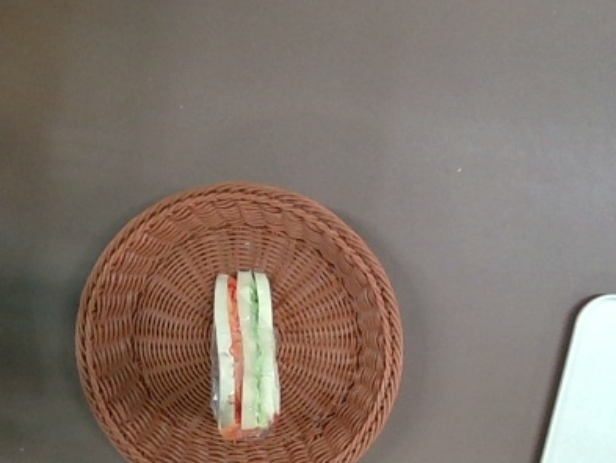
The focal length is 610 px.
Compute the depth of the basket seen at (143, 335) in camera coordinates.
587 millimeters.
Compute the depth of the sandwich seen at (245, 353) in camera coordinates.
502 millimeters.
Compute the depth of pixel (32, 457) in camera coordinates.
607 millimeters.
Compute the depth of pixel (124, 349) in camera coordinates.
580 millimeters.
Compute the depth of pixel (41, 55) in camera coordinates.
598 millimeters.
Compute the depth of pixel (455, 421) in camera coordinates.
580 millimeters.
